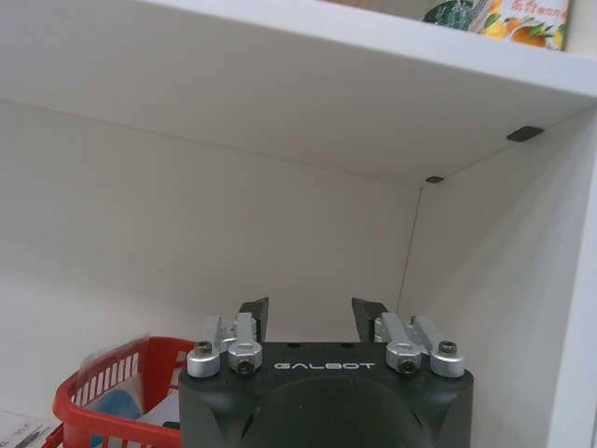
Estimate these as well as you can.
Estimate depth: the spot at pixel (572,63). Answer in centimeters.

The depth is 16.1 centimeters.

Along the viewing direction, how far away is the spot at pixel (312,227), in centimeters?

It's roughly 39.7 centimeters from the lens.

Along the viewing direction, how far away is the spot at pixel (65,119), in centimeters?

Its depth is about 39.9 centimeters.

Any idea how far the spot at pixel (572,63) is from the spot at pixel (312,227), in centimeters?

I get 26.8 centimeters.

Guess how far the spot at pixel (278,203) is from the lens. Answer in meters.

0.398 meters, roughly.

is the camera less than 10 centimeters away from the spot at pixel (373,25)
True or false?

false

